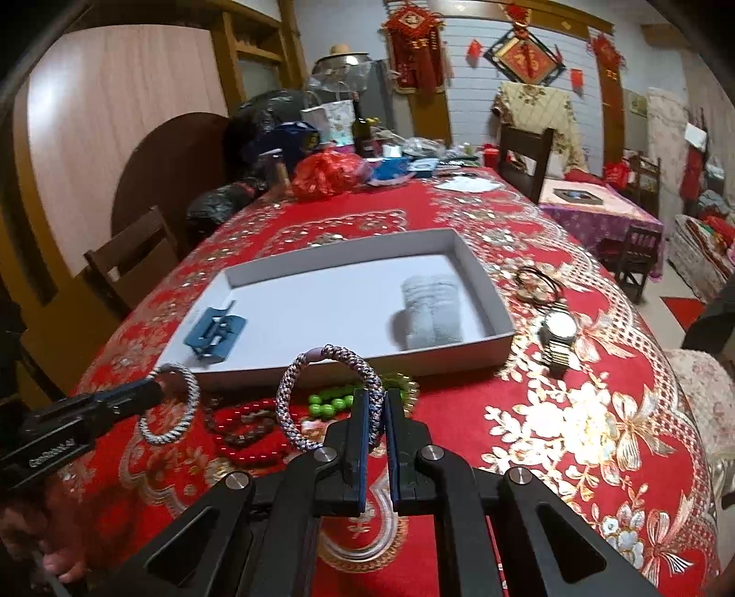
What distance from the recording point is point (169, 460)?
0.611 feet

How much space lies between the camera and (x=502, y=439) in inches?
6.50

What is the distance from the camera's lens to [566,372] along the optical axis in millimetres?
187

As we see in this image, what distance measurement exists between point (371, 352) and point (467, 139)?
283.1cm

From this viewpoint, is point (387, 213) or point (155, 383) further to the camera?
point (387, 213)

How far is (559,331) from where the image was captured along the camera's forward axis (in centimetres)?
21.0

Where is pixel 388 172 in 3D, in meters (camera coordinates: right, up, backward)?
(0.052, 0.423, -0.695)

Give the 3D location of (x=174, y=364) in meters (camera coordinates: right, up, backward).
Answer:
(-0.129, -0.025, -0.155)

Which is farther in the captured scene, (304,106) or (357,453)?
(304,106)

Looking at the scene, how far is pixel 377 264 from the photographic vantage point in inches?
14.36

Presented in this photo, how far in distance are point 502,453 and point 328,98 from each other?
214.5 cm

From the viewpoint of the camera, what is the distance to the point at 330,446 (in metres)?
0.084

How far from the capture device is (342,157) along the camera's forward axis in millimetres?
742

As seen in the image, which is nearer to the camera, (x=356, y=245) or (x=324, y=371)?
(x=324, y=371)

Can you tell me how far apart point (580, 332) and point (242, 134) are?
161.2 centimetres

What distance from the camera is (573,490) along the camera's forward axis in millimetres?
122

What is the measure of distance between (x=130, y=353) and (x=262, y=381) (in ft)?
1.033

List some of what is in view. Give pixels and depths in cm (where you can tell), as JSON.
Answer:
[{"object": "purple-blue braided bracelet", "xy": [289, 391]}, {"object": "wristwatch", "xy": [558, 340], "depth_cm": 20.6}, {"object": "tray", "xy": [460, 361], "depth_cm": 20.4}]
